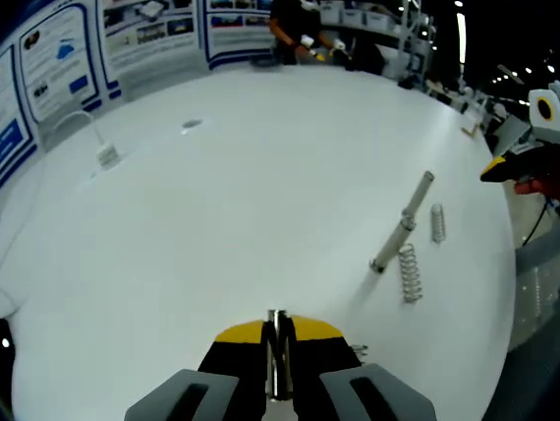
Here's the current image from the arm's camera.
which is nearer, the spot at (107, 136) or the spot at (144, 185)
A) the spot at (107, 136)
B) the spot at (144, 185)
B

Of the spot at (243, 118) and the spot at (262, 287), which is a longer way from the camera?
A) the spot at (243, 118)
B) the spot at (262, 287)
A

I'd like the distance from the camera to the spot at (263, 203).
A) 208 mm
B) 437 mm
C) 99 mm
A

